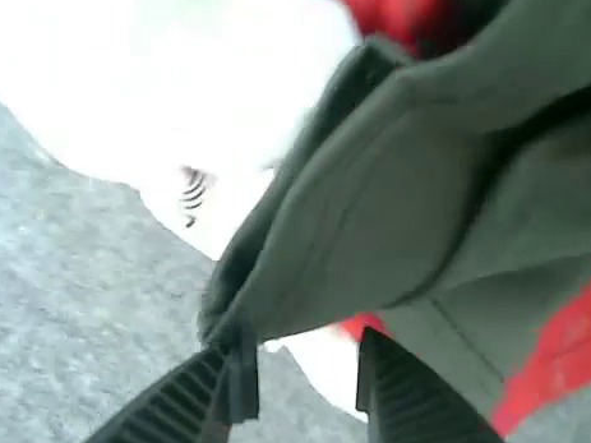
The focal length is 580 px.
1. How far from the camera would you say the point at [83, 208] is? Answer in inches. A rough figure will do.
~11 in.
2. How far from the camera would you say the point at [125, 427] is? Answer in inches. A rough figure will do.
~4 in.
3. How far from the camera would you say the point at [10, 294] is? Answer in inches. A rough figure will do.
~11 in.
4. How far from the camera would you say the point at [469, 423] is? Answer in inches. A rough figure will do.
~4 in.
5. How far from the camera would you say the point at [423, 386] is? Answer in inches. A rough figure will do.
~4 in.
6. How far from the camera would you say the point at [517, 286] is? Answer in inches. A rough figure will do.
~8 in.
